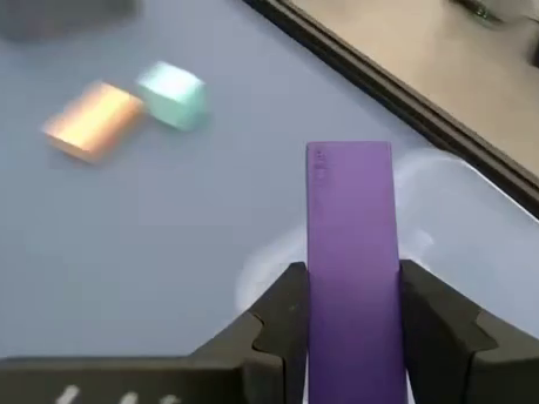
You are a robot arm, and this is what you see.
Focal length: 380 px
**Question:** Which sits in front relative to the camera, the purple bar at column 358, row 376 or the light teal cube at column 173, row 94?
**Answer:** the purple bar

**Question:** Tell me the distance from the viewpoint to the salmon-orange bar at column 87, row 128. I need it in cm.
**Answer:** 26.0 cm

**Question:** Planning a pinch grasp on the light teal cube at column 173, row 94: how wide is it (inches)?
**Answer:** 2.1 in

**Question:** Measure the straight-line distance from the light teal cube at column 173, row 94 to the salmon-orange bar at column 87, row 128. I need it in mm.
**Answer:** 63 mm

